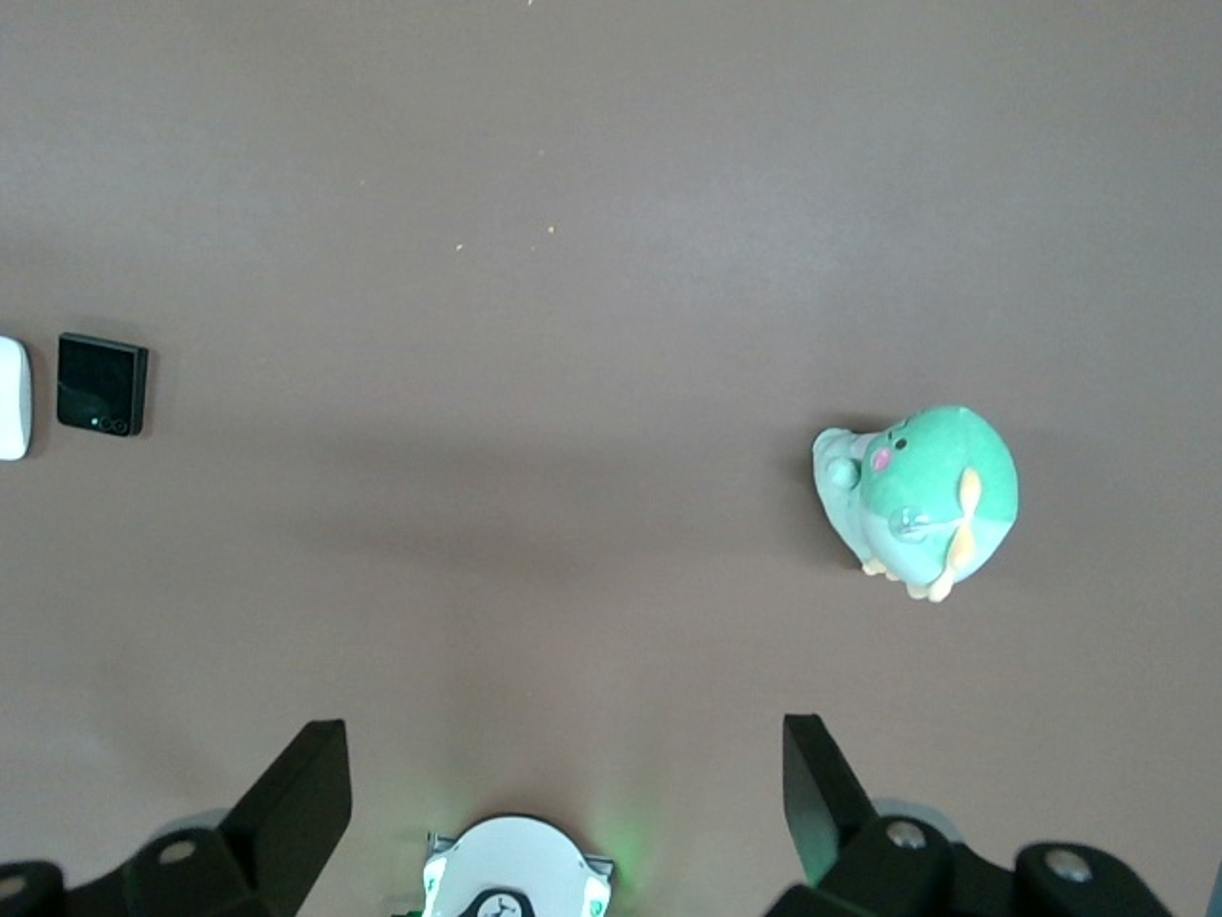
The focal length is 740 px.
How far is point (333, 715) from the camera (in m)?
0.725
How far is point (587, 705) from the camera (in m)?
0.707
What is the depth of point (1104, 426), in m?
0.633
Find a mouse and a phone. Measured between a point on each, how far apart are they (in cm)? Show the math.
Mouse: at (10, 398), depth ≈ 65.8 cm
Phone: at (102, 384), depth ≈ 66.1 cm
Difference across the image ≈ 8.2 cm
Depth difference = 66.1 - 65.8 = 0.3 cm
Total distance = √(difference across the image² + depth difference²) = √(8.2² + 0.3²) = 8.2 cm
